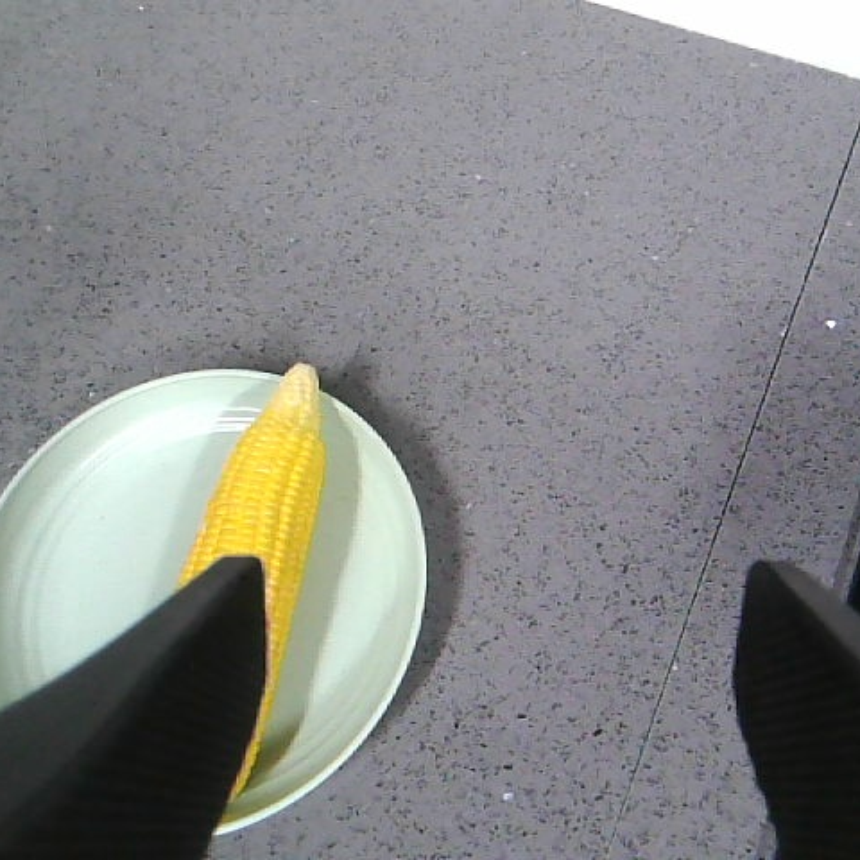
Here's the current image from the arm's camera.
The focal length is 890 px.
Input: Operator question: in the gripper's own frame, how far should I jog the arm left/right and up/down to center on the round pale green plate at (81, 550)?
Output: 18.8 cm to the left, then 13.5 cm down
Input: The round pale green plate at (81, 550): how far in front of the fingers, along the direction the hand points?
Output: 24.7 cm
